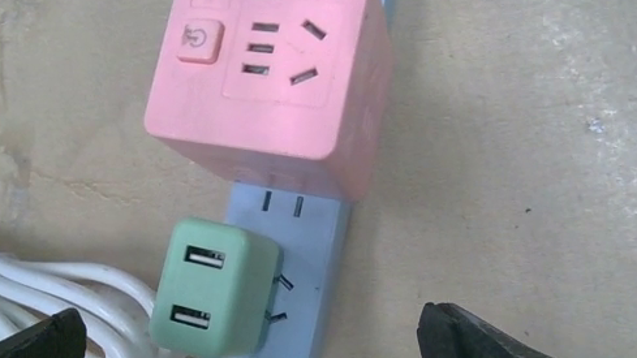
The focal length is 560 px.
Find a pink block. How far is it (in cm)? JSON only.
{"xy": [268, 93], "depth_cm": 15.4}
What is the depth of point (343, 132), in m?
0.152
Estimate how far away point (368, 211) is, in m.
0.229
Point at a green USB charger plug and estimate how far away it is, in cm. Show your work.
Pixel: (207, 323)
Endpoints: (200, 357), (231, 226)
Apparent span = √((231 - 200)² + (357 - 226)²) = 135 px
Physical span ≈ 3.9 cm
Distance = focal length × physical span / apparent span = 560 × 3.9 / 135 = 16.2 cm
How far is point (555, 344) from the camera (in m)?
0.203
